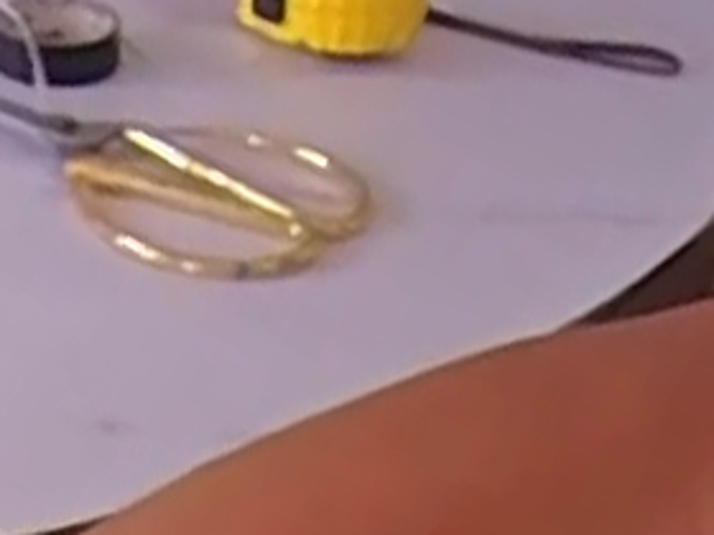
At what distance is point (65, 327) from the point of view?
0.525 metres

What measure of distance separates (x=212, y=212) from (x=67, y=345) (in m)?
0.098

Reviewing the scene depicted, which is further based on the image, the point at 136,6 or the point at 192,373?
the point at 136,6

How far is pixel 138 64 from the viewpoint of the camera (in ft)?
2.322

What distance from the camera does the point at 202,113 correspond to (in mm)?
679

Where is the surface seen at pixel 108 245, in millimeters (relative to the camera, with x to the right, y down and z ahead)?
(-79, -7, 573)

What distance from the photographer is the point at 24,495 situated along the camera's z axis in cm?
46.0

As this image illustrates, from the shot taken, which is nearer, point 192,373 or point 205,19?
point 192,373

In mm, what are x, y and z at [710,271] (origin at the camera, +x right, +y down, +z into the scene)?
(120, 1, 628)

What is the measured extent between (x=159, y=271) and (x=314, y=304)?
0.162 feet

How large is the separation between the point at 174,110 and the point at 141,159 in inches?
2.57

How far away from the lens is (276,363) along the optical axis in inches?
20.68

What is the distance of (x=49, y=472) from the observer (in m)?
0.470

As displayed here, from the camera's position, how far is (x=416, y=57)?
752 mm

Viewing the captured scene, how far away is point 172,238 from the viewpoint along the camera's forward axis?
582mm

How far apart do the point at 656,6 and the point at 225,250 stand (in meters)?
0.432

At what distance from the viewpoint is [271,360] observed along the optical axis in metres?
0.527

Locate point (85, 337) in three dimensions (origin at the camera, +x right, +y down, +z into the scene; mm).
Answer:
(-78, 20, 521)

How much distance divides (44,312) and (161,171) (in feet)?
0.329
